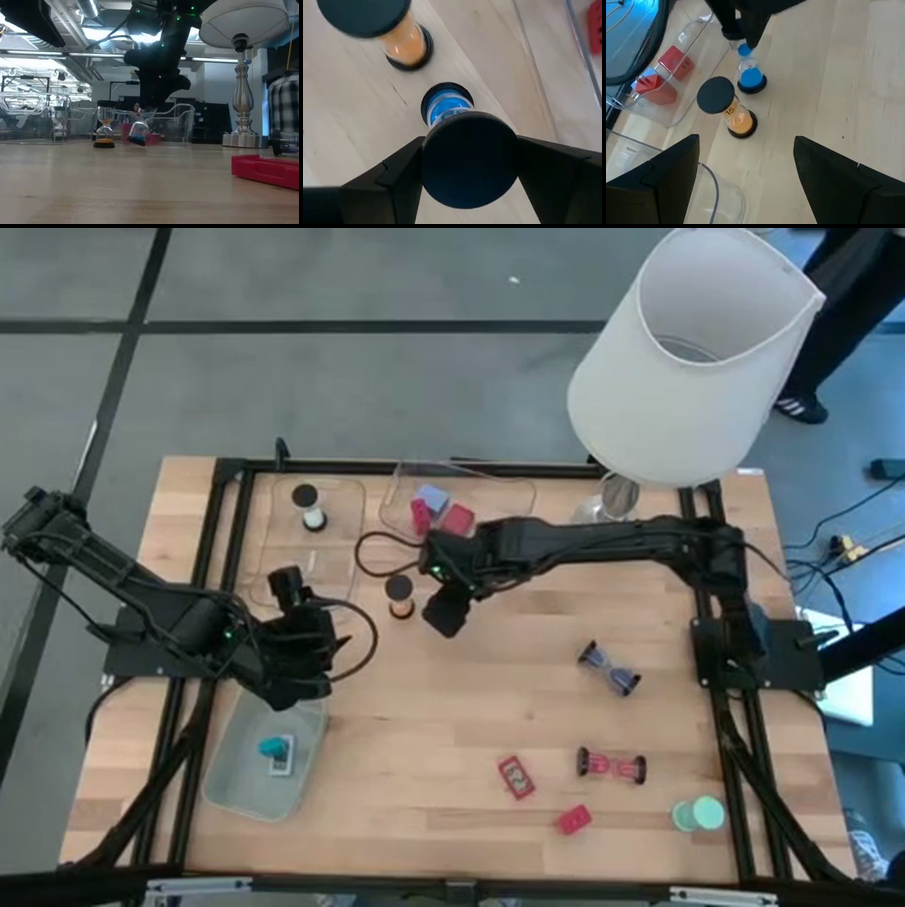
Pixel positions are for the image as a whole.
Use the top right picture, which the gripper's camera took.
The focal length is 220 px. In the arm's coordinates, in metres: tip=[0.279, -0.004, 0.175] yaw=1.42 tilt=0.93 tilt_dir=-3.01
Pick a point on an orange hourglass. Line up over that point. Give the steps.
Orange hourglass: pixel (731, 108)
Going straight down, the gripper lands at: (789, 194)
Offset right in the picture: about -0.044 m
Offset up in the picture: about 0.085 m
Picture right, in the arm's axes = (cos(yaw), sin(yaw)) = (cos(1.42), sin(1.42)) = (0.150, 0.989)
Picture up, in the arm's axes = (-sin(yaw), cos(yaw)) = (-0.989, 0.150)
Move = offset right * picture right + offset up * picture up = -0.044 * (0.150, 0.989) + 0.085 * (-0.989, 0.150) = (-0.091, -0.031) m
Goal = tip + move = (0.279, -0.004) + (-0.091, -0.031) = (0.188, -0.035) m
Distance to move = sqrt((-0.091)^2 + (-0.031)^2) = 0.096 m
Lined up to begin with (within 0.02 m)? 0.096 >= 0.02, so no
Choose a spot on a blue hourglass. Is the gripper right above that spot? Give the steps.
Blue hourglass: pixel (748, 75)
Going straight down, the gripper lands at: (789, 194)
Offset right in the picture: about -0.032 m
Offset up in the picture: about 0.167 m
Picture right, in the arm's axes = (cos(yaw), sin(yaw)) = (cos(1.42), sin(1.42)) = (0.150, 0.989)
Picture up, in the arm's axes = (-sin(yaw), cos(yaw)) = (-0.989, 0.150)
Move = offset right * picture right + offset up * picture up = -0.032 * (0.150, 0.989) + 0.167 * (-0.989, 0.150) = (-0.170, -0.007) m
Goal = tip + move = (0.279, -0.004) + (-0.170, -0.007) = (0.109, -0.011) m
Distance to move = sqrt((-0.170)^2 + (-0.007)^2) = 0.170 m
Lined up (within 0.02 m)? 0.170 >= 0.02, so no
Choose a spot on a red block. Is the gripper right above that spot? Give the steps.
Red block: pixel (677, 61)
Going straight down, the gripper lands at: (789, 194)
Offset right in the picture: about -0.168 m
Offset up in the picture: about 0.240 m
Picture right, in the arm's axes = (cos(yaw), sin(yaw)) = (cos(1.42), sin(1.42)) = (0.150, 0.989)
Picture up, in the arm's axes = (-sin(yaw), cos(yaw)) = (-0.989, 0.150)
Move = offset right * picture right + offset up * picture up = -0.168 * (0.150, 0.989) + 0.240 * (-0.989, 0.150) = (-0.263, -0.130) m
Goal = tip + move = (0.279, -0.004) + (-0.263, -0.130) = (0.016, -0.134) m
Distance to move = sqrt((-0.263)^2 + (-0.130)^2) = 0.293 m
Lined up (within 0.02 m)? 0.293 >= 0.02, so no
